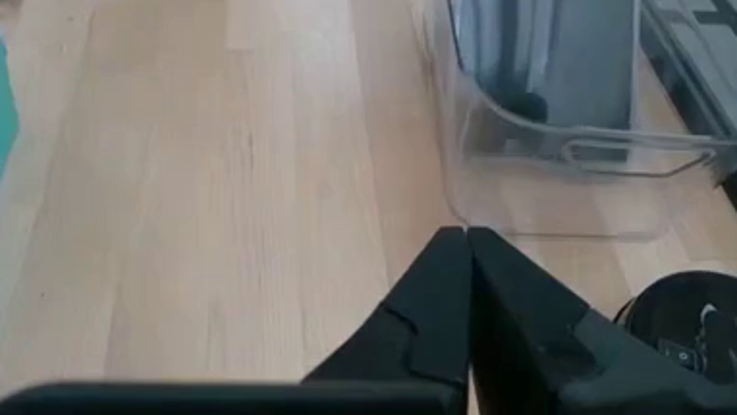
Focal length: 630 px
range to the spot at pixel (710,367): 29.9 cm
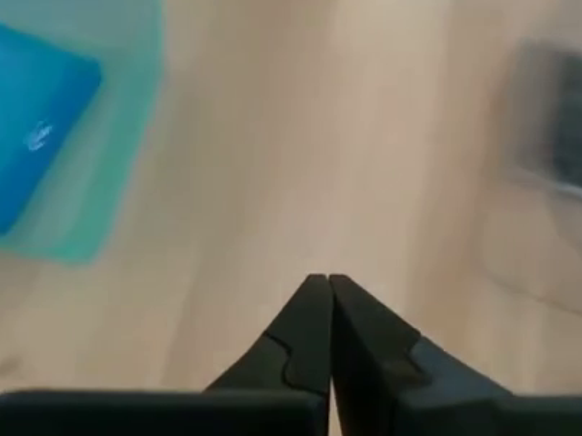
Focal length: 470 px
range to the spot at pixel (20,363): 27.4 cm
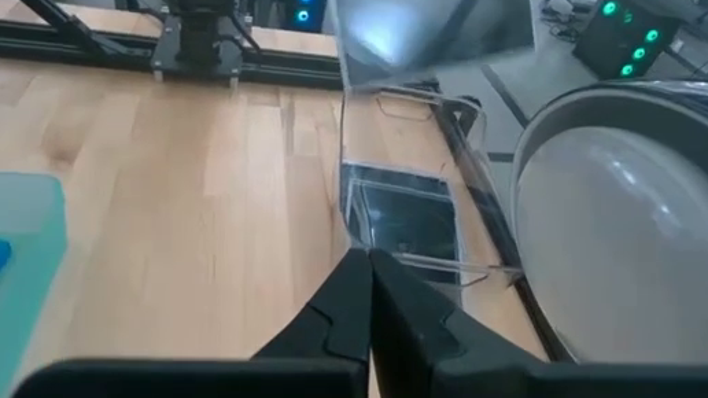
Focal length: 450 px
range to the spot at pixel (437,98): 71.2 cm
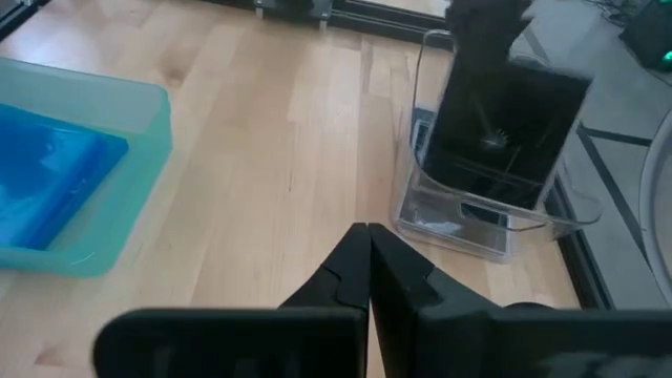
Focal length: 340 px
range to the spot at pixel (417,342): 6.0 cm
